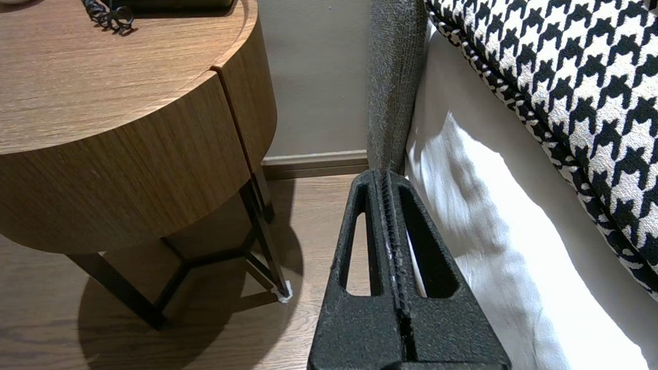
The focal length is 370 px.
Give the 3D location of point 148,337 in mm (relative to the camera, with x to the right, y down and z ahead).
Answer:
(-390, 331, 790)

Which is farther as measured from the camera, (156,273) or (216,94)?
(156,273)

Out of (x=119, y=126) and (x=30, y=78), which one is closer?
(x=119, y=126)

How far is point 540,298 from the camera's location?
243 millimetres

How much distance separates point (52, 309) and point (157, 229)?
61.8cm

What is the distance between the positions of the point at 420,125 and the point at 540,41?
0.23 meters

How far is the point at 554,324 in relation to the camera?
22.8 cm

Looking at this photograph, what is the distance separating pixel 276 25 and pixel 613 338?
70.5 cm

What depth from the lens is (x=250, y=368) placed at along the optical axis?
2.416ft

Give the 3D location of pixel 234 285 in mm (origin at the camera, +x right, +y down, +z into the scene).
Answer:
(-220, 236, 856)

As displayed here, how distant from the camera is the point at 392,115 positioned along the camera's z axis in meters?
0.50

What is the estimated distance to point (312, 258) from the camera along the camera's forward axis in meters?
0.89

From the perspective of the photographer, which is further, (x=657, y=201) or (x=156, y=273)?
(x=156, y=273)

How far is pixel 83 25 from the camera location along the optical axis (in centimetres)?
44.5

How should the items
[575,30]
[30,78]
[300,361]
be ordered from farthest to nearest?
[300,361] > [30,78] > [575,30]

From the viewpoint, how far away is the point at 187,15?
0.44 m

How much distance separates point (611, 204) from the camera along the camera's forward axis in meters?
0.19

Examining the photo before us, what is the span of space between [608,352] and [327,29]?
669mm

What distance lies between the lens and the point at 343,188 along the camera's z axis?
1.03m

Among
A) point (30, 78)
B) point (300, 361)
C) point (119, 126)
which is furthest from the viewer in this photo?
point (300, 361)

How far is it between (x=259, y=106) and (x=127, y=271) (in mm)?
632

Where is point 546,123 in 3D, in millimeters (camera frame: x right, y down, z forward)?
(144, -41, 237)

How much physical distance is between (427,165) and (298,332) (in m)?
0.51
